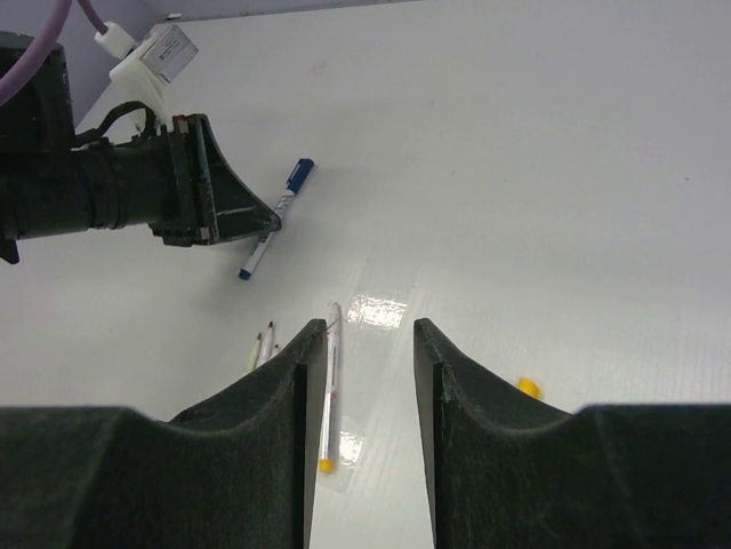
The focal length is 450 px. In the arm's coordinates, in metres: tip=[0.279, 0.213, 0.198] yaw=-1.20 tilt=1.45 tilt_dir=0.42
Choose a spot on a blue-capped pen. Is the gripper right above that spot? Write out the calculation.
Blue-capped pen: pixel (305, 165)
Spot straight below the gripper: (458, 439)
Error right in the image ≈ -0.125 m
Error up in the image ≈ 0.270 m
Image right, in the arm's axes = (cos(yaw), sin(yaw)) = (cos(-1.20), sin(-1.20)) = (0.362, -0.932)
Image up, in the arm's axes = (-sin(yaw), cos(yaw)) = (0.932, 0.362)
Move = error right × image right + error up × image up = -0.125 × (0.362, -0.932) + 0.270 × (0.932, 0.362) = (0.206, 0.214) m
Target = tip + move = (0.279, 0.213) + (0.206, 0.214) = (0.485, 0.427) m
Length of the move = √(0.206² + 0.214²) = 0.297 m
Lined up (within 0.02 m)? 0.297 ≥ 0.02, so no
